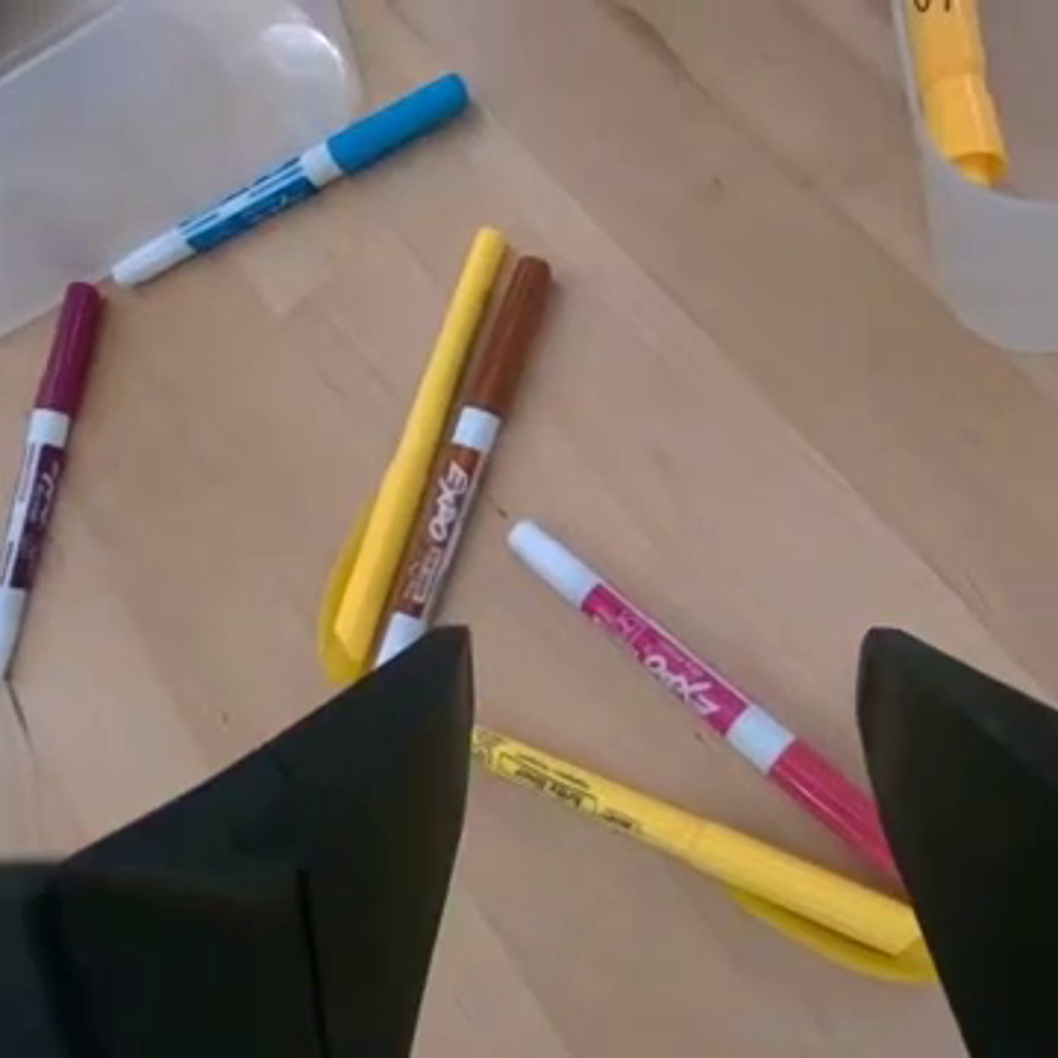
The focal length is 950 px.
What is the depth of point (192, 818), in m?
0.06
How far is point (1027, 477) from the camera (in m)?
0.22
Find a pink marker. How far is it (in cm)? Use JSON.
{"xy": [783, 759], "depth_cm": 21.7}
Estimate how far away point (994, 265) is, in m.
0.19
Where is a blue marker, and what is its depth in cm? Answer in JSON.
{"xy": [430, 104], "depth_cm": 29.2}
